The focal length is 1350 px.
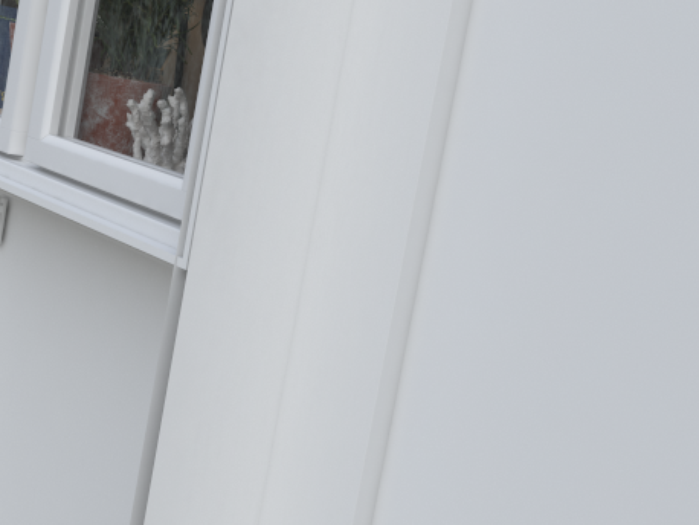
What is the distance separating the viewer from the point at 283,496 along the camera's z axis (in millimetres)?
1494

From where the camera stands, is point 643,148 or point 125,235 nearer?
point 643,148

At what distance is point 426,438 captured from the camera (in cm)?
135

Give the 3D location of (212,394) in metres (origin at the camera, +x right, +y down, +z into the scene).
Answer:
(-0.15, 0.14, 1.45)

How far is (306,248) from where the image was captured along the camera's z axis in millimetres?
1485

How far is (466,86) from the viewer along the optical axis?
1.34 meters

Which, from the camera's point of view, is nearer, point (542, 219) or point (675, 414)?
point (675, 414)

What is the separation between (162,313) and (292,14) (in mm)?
528

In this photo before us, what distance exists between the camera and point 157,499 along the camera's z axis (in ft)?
4.73

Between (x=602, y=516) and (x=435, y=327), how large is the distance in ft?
0.91

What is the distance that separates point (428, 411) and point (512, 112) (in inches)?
12.2

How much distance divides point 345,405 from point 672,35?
1.71 feet

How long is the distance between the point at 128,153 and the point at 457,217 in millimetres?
492

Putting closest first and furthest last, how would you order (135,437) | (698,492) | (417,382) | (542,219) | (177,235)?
(698,492), (542,219), (417,382), (177,235), (135,437)

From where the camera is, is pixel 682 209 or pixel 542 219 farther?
pixel 542 219

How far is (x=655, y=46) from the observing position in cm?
115

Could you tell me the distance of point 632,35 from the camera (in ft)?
3.85

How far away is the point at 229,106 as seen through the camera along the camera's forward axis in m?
1.39

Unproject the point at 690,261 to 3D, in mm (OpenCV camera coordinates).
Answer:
(281, -1, 1107)

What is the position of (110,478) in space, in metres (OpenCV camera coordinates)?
(-0.33, 0.30, 1.86)

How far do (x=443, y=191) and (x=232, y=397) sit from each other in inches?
13.0

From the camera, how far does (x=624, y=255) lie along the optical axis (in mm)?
1163

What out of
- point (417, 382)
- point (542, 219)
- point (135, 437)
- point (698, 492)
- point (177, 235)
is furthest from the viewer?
point (135, 437)
